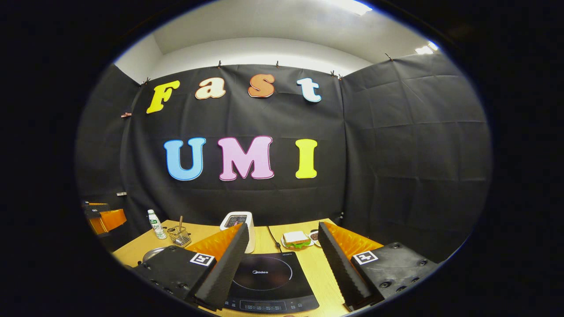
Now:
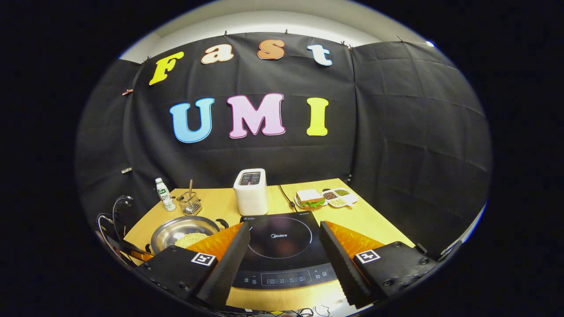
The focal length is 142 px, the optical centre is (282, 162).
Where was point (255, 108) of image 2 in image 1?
[245, 151]
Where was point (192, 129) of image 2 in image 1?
[185, 168]
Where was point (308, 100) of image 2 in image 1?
[297, 142]
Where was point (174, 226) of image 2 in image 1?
hidden
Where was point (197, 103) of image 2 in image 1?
[190, 141]
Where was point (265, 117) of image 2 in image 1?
[253, 161]
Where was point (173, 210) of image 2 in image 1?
[164, 239]
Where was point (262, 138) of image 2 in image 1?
[251, 181]
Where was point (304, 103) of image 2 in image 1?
[292, 145]
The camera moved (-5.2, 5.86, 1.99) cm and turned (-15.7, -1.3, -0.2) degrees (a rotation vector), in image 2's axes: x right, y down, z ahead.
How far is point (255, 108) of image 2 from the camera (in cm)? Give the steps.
In image 1: (245, 151)
Lens distortion: too large to triangulate
Depth ≈ 77.9 cm
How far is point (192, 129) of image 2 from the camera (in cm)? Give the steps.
In image 1: (185, 168)
Lens distortion: too large to triangulate
Depth ≈ 73.1 cm
